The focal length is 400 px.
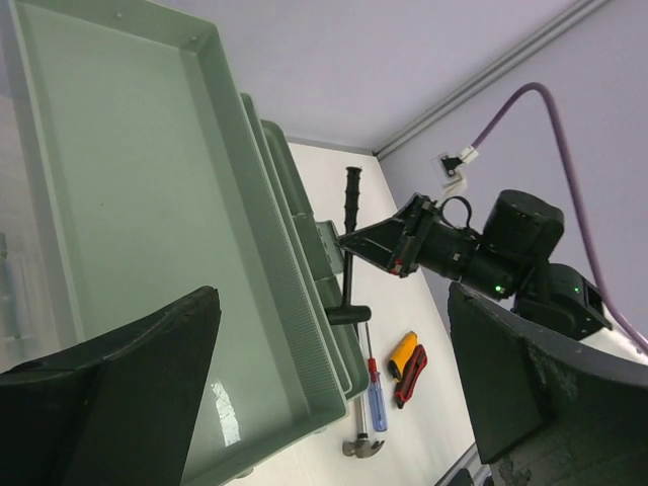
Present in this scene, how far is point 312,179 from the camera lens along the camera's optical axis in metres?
0.811

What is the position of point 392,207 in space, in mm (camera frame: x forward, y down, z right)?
(991, -91, 158)

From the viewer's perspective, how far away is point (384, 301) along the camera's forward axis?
2.674 ft

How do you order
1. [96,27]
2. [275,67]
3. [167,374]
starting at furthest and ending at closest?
1. [275,67]
2. [96,27]
3. [167,374]

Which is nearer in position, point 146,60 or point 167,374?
point 167,374

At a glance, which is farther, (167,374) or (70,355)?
(167,374)

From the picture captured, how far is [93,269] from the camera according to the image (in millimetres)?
271

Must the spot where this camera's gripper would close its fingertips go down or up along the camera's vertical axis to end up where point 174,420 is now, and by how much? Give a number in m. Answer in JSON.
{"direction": "down", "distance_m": 0.029}

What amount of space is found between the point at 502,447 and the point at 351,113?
806 millimetres

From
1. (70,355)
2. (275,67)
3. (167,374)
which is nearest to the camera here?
(70,355)

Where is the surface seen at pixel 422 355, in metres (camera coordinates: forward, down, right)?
(0.801, 0.228, 0.190)

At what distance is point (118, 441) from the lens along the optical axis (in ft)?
0.264

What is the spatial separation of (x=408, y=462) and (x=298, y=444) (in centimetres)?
24.6

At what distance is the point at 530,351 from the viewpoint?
8.5 cm

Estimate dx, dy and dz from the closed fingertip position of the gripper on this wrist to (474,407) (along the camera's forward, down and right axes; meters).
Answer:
(-0.031, 0.030, 0.043)

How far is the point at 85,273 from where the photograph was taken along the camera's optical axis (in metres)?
0.267

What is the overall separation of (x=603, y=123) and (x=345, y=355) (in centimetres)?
67.6

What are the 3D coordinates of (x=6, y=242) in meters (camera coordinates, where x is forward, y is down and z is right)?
(0.405, -0.001, -0.334)

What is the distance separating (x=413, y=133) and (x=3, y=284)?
0.883 meters

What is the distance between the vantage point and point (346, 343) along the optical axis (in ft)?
1.816

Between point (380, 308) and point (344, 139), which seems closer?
point (380, 308)

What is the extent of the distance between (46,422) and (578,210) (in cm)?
90.3

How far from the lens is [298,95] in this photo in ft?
2.297

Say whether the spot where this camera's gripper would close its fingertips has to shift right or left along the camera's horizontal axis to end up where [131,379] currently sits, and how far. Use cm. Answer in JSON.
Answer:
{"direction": "left", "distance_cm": 4.4}

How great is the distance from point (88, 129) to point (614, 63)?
885mm

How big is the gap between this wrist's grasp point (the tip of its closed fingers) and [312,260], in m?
0.437

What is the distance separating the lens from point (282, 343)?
0.335 meters
